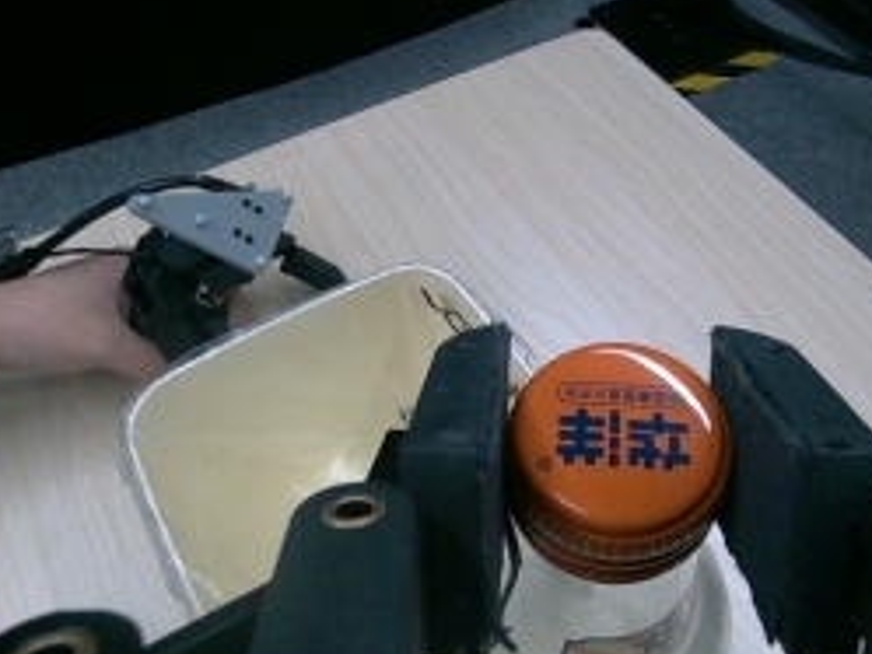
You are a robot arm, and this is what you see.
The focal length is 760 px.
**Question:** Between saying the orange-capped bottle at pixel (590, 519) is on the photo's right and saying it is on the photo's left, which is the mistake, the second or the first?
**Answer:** The second

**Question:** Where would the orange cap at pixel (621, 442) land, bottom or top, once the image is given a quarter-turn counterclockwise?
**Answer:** Top

